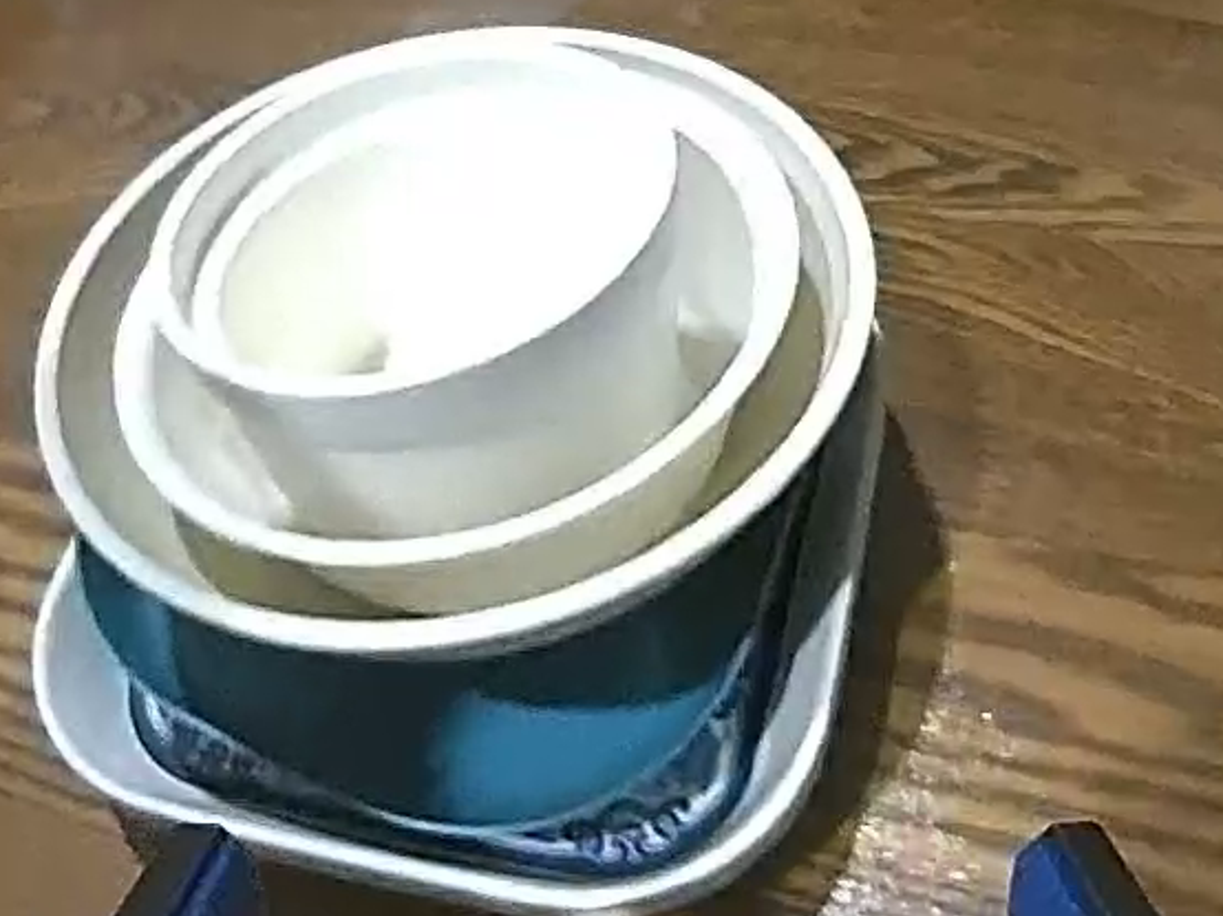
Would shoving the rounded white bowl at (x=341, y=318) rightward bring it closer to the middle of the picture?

yes

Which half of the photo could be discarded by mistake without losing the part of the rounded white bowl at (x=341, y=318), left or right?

right

